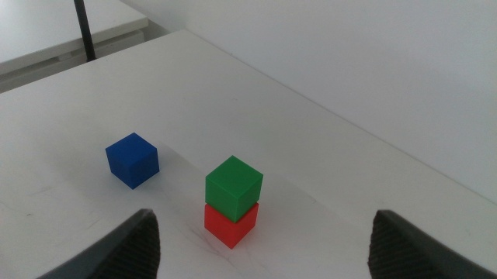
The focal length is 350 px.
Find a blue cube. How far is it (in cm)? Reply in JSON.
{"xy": [132, 153], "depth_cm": 50.3}
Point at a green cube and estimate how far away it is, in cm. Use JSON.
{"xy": [234, 181], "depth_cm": 41.0}
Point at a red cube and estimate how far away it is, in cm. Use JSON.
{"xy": [228, 231], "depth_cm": 44.7}
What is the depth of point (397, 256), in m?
0.100
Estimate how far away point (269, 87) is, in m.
0.735
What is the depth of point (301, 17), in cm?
64.2
